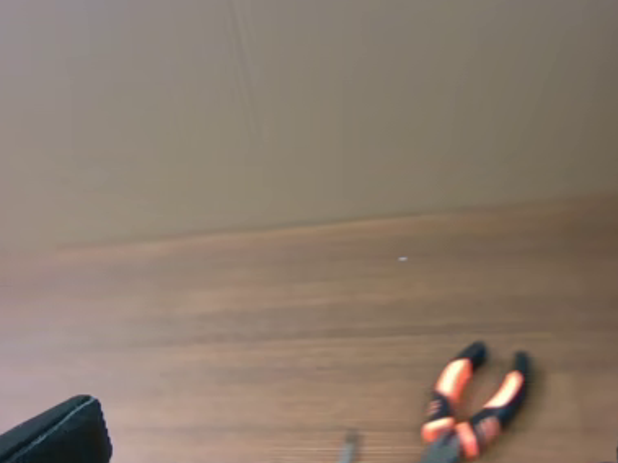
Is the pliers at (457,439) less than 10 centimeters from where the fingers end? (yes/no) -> no
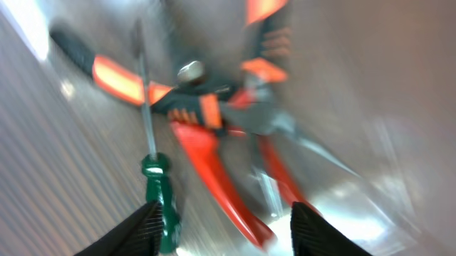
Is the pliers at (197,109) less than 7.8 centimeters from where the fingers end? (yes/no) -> yes
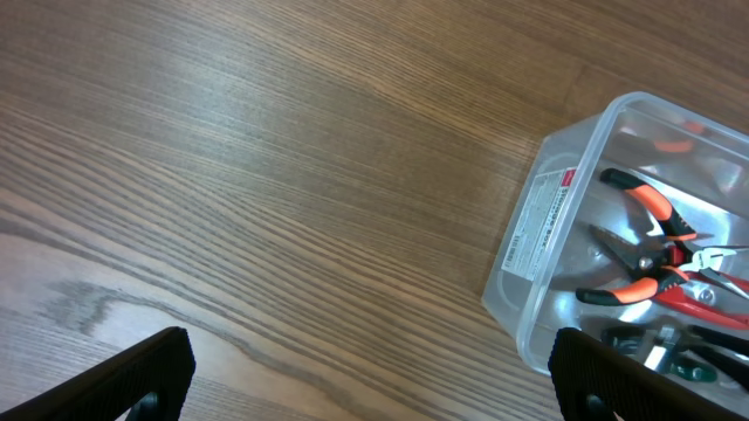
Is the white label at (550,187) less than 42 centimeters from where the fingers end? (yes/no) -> yes
